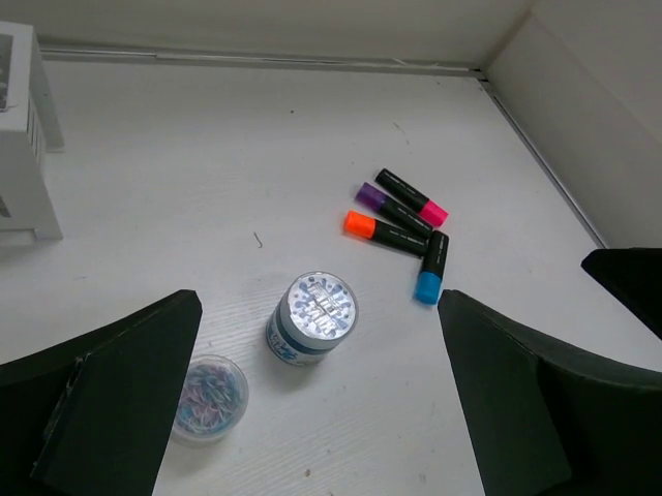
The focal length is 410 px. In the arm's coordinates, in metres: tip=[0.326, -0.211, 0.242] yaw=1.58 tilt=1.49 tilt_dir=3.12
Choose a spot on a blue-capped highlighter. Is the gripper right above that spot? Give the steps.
Blue-capped highlighter: pixel (428, 286)
Spot straight below the gripper: (239, 408)
Offset right in the picture ≈ 0.197 m
Offset up in the picture ≈ 0.152 m
Picture right, in the arm's axes = (cos(yaw), sin(yaw)) = (cos(1.58), sin(1.58)) = (-0.009, 1.000)
Picture up, in the arm's axes = (-sin(yaw), cos(yaw)) = (-1.000, -0.009)
Move = offset right * picture right + offset up * picture up = 0.197 * (-0.009, 1.000) + 0.152 * (-1.000, -0.009) = (-0.154, 0.196) m
New position = tip + move = (0.326, -0.211) + (-0.154, 0.196) = (0.172, -0.015) m
Length of the move = sqrt((-0.154)^2 + 0.196^2) = 0.249 m
Lined up (within 0.02 m)? 0.249 >= 0.02, so no
